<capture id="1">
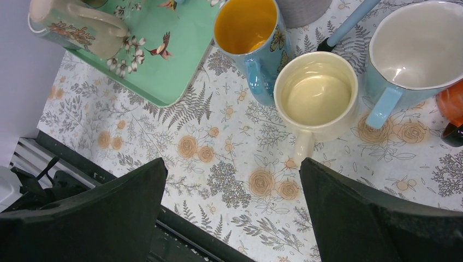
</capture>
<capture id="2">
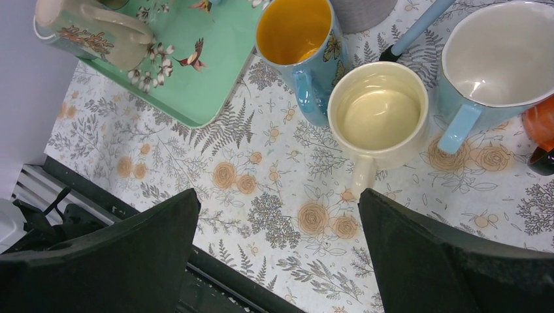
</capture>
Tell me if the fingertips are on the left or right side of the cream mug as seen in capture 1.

left

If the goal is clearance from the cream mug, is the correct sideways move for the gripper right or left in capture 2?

left

